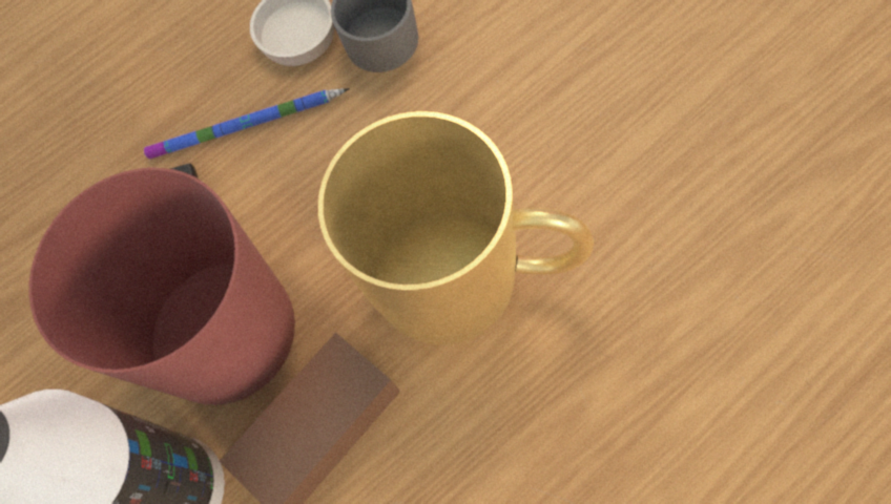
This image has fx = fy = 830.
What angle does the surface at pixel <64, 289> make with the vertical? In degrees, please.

4 degrees

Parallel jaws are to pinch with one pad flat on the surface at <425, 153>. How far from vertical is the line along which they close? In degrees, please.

89 degrees

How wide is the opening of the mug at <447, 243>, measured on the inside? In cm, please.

8.7 cm

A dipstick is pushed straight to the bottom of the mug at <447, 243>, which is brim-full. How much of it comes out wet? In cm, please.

10.7 cm

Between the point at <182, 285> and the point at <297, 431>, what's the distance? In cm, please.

13.2 cm

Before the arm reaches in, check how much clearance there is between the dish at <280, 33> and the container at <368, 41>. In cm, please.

0.6 cm

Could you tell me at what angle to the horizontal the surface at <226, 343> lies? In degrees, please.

86 degrees

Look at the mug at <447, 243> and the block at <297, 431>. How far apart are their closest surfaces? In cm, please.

2.3 cm

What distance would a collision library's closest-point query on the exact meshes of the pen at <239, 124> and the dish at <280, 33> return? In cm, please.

2.7 cm

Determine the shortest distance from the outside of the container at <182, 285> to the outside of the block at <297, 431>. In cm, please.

1.9 cm

